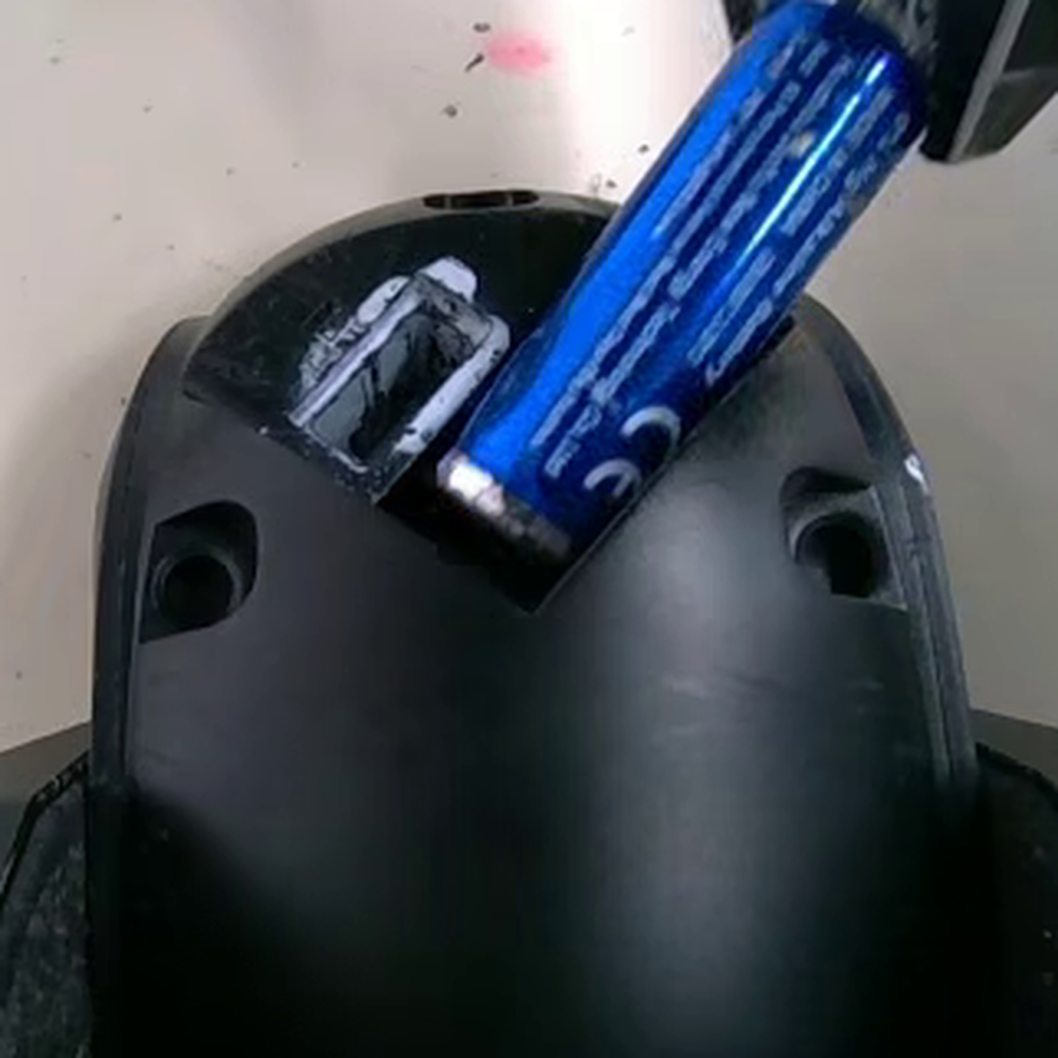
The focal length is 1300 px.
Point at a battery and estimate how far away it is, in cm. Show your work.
Location: (813, 116)
Endpoints: (645, 180), (799, 292)
Span in pixels = √((799 - 645)² + (292 - 180)²) = 190 px
Real span ≈ 1.3 cm
Depth = focal length × real span / span in pixels = 1300 × 1.3 / 190 = 8.9 cm
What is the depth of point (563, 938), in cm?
7.6
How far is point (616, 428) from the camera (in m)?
0.087
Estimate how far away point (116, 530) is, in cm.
8.5
